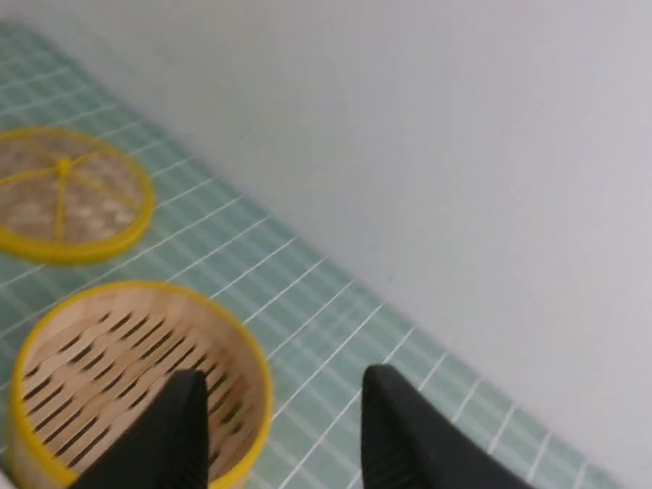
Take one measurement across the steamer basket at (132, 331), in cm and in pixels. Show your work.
Actual size: about 22.7 cm
Edges: (11, 388), (271, 388)
Apparent size = 271 - 11 = 260 px
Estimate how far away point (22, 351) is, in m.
0.555
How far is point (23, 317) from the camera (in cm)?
66.8
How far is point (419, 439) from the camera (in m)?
0.089
